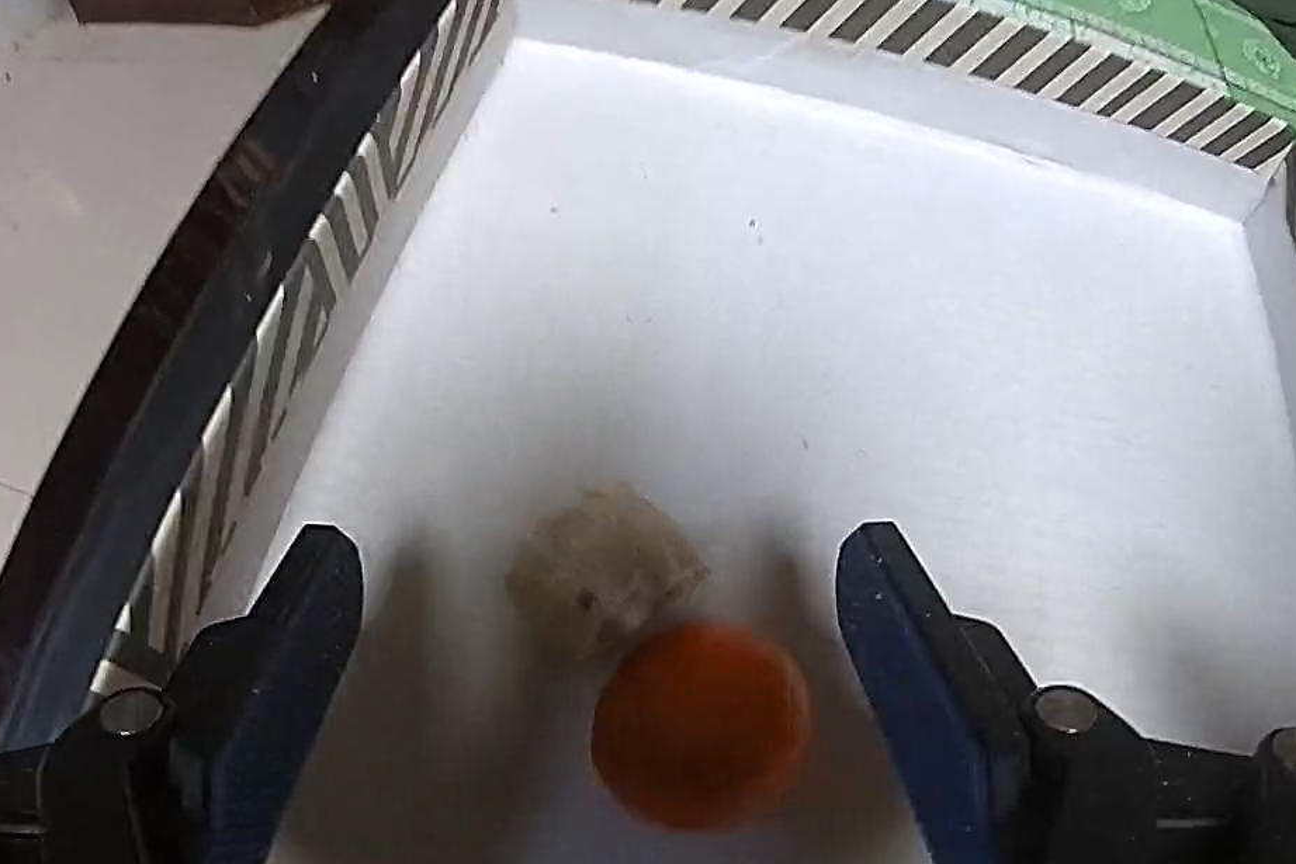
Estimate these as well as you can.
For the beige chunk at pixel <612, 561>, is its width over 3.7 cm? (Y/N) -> N
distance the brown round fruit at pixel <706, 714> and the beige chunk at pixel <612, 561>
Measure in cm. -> Roughly 2.7 cm
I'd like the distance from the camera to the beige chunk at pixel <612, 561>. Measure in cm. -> Roughly 12.3 cm
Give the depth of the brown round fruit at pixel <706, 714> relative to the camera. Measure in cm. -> Roughly 11.5 cm
